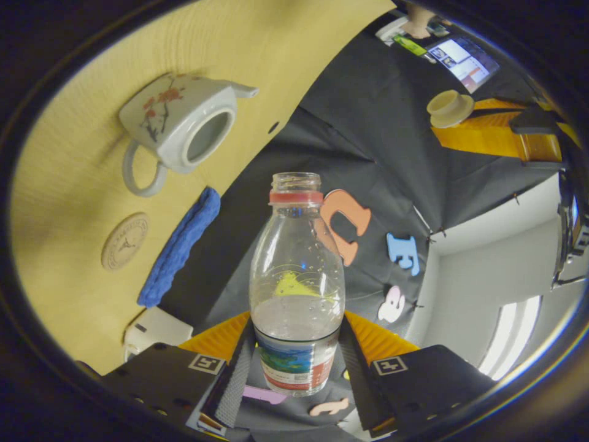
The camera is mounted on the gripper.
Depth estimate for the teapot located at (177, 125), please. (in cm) 7.9
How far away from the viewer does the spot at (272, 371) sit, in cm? 10.4
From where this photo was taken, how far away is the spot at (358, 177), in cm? 100.1
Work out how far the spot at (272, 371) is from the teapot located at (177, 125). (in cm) 18.9
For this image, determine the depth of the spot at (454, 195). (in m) 1.072
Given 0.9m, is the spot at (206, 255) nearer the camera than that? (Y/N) Y
